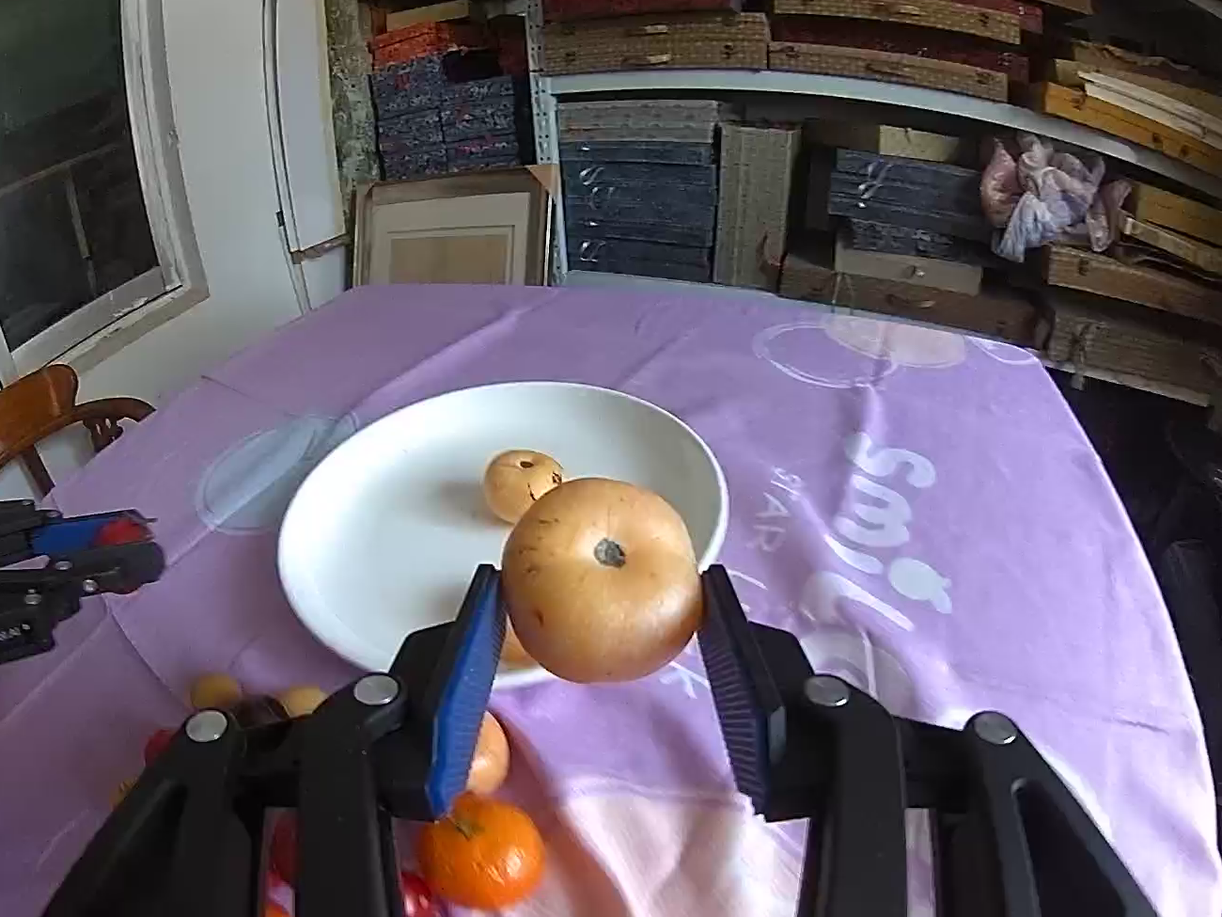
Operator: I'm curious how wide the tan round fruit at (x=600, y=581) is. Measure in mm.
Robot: It's about 40 mm across.
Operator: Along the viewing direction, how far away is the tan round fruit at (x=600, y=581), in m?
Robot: The camera is 0.108 m from the tan round fruit at (x=600, y=581).
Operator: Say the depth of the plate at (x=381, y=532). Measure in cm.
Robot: Approximately 33.9 cm.
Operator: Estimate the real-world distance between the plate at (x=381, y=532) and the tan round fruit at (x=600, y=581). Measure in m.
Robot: The distance is about 0.269 m.
